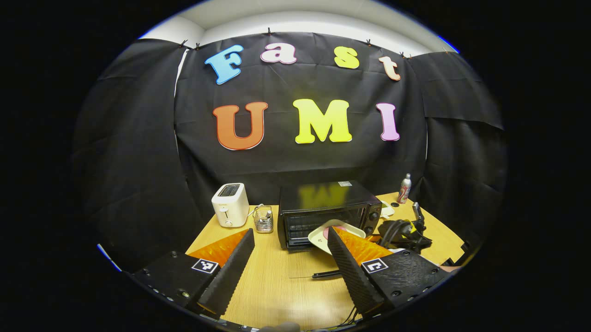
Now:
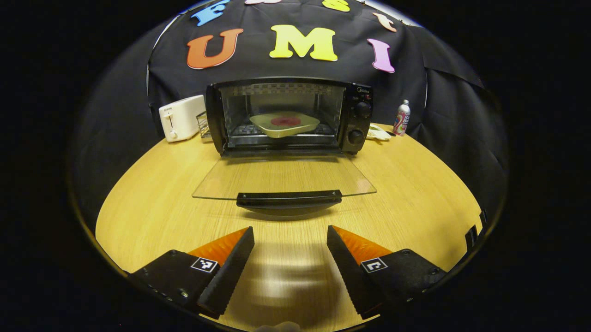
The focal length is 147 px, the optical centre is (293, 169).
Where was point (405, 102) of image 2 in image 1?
[407, 176]
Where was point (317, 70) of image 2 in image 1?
[336, 154]
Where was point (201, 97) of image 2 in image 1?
[243, 184]
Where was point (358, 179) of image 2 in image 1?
hidden
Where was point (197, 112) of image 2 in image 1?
[243, 200]
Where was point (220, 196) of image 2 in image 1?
[295, 277]
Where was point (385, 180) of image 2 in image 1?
hidden
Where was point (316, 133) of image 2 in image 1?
hidden
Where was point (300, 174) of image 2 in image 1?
hidden
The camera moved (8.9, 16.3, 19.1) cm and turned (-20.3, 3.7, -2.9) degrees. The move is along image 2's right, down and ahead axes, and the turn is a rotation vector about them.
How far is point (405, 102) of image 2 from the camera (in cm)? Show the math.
In image 1: (407, 176)
Lens distortion: too large to triangulate
Depth by eye ≈ 39.6 cm
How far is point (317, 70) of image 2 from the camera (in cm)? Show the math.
In image 1: (336, 154)
Lens distortion: too large to triangulate
Depth by eye ≈ 52.8 cm
